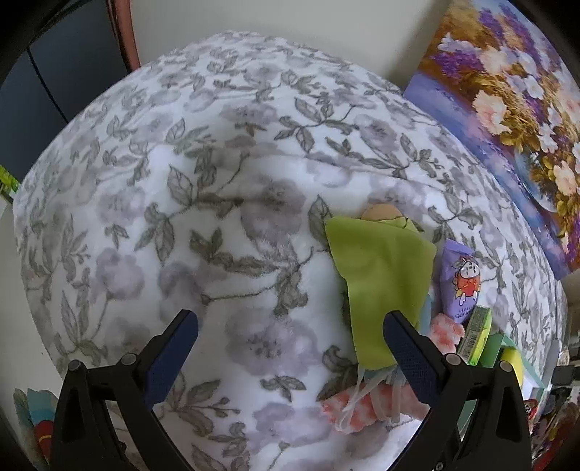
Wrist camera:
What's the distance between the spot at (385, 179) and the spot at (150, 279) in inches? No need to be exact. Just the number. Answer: 10
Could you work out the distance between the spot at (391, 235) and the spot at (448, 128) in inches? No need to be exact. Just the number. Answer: 12
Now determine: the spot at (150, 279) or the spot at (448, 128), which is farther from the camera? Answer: spot at (448, 128)
